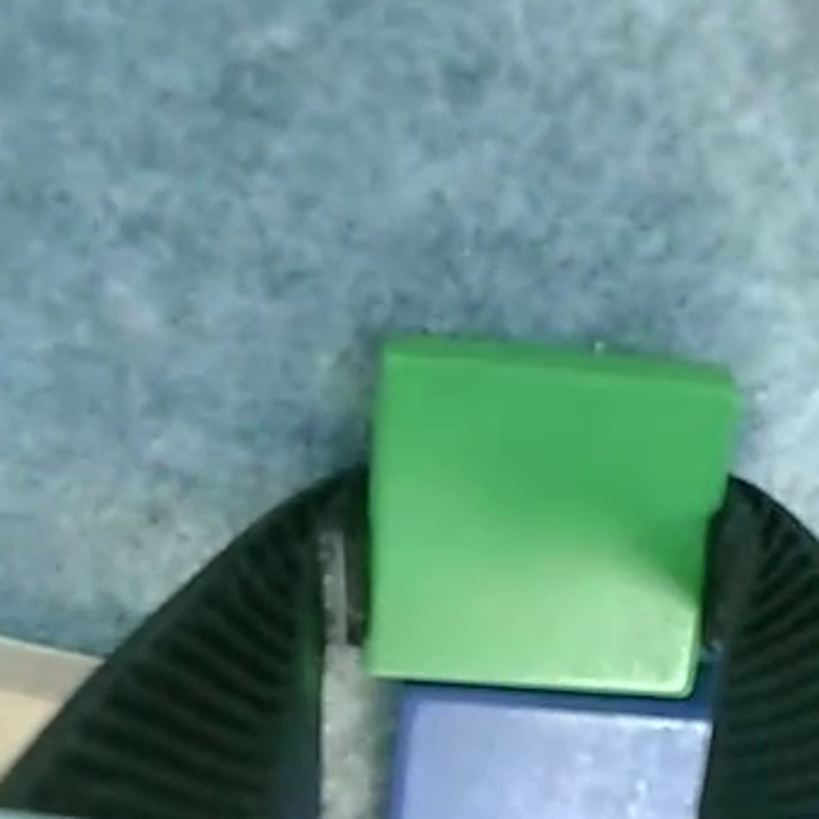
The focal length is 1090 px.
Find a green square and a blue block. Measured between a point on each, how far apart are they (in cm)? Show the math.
Green square: at (544, 479), depth ≈ 10.7 cm
Blue block: at (518, 786), depth ≈ 11.9 cm
Difference across the image ≈ 3.5 cm
Depth difference = 11.9 − 10.7 = 1.2 cm
Total distance = √(difference across the image² + depth difference²) = √(3.5² + 1.2²) = 3.7 cm
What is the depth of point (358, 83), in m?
0.106
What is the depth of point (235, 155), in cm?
10.8
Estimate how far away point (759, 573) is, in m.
0.105
